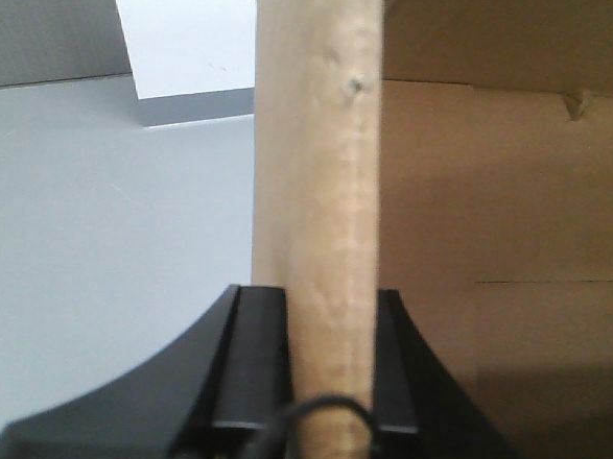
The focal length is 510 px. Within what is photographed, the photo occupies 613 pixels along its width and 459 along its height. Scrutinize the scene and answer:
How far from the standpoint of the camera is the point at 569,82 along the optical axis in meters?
0.336

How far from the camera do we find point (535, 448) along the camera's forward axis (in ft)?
1.094

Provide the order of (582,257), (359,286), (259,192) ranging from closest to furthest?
1. (359,286)
2. (259,192)
3. (582,257)

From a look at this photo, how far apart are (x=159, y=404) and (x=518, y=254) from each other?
0.321 m

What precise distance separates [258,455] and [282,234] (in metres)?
0.052

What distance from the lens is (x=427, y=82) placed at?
1.076ft

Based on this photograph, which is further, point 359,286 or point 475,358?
point 475,358

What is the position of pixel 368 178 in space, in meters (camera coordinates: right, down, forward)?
(0.010, -0.008, 0.080)

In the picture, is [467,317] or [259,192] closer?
[259,192]

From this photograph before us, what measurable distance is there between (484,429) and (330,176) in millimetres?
43

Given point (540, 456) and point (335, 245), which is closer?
point (335, 245)

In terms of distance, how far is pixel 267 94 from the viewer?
0.155 metres

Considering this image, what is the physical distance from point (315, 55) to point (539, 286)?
0.312 meters

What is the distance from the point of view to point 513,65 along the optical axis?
0.305 metres

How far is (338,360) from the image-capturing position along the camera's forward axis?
80 millimetres

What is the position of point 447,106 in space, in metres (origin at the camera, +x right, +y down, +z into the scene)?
(0.092, -0.080, 0.334)

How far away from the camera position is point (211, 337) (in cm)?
9.2

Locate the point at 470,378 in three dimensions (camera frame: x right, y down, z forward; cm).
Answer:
(10.4, 9.4, 33.3)

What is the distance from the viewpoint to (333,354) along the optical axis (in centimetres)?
8.1

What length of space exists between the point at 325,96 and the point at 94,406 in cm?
5.6

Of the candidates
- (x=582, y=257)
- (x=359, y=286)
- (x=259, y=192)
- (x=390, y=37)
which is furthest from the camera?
(x=582, y=257)

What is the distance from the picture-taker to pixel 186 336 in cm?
9.2

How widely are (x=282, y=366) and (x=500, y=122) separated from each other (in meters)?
0.306
